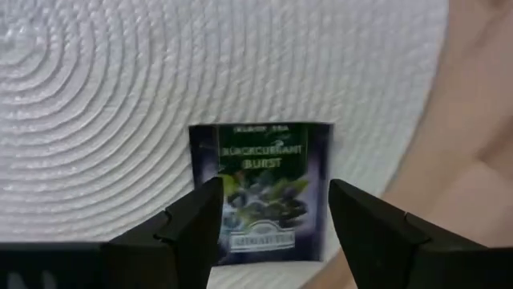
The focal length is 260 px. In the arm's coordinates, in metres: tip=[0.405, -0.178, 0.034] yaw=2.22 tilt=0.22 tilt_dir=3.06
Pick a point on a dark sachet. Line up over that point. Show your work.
Dark sachet: pixel (260, 193)
Going straight down, the gripper lands at: (274, 179)
Gap right in the picture ~ -0.008 m
Gap up in the picture ~ -0.007 m
Picture right, in the arm's axes = (cos(yaw), sin(yaw)) = (cos(2.22), sin(2.22)) = (-0.605, 0.797)
Picture up, in the arm's axes = (-sin(yaw), cos(yaw)) = (-0.797, -0.605)
Move = gap right * picture right + gap up * picture up = -0.008 * (-0.605, 0.797) + (-0.007) * (-0.797, -0.605) = (0.010, -0.002) m
Goal = tip + move = (0.405, -0.178) + (0.010, -0.002) = (0.415, -0.180) m
Length of the move = sqrt(0.010**2 + (-0.002)**2) = 0.010 m
Already lined up (within 0.02 m)? 0.010 < 0.02, so yes
